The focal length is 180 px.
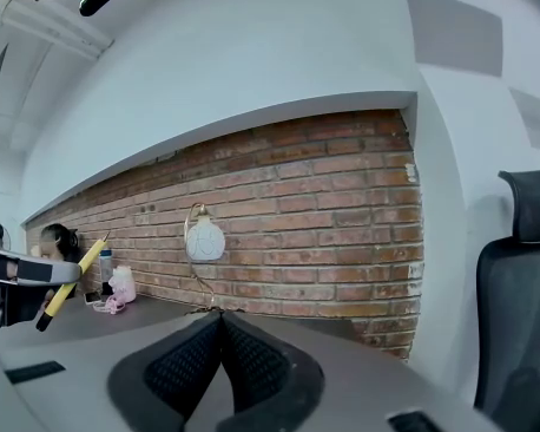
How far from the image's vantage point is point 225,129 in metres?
0.58

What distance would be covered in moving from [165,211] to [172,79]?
0.58 m

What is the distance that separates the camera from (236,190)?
0.64 meters

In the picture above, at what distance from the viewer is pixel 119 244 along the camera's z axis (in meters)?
0.75

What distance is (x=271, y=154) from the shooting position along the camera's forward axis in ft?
2.05

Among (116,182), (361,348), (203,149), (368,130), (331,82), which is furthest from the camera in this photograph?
(116,182)

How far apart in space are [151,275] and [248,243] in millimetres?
519

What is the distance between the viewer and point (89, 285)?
0.81 meters

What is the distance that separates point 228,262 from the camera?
2.062 feet

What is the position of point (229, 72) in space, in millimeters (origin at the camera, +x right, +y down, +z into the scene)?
(-116, -508, 526)

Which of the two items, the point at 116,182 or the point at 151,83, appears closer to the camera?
the point at 151,83

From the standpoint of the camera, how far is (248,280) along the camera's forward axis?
2.001ft

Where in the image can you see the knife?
[59,300]

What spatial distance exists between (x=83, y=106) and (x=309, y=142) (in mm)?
1592

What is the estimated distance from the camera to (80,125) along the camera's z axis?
2.393 ft

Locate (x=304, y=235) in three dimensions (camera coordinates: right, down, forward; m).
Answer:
(0.114, 0.062, 0.589)

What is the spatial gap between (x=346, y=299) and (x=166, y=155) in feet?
3.05

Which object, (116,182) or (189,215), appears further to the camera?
(116,182)
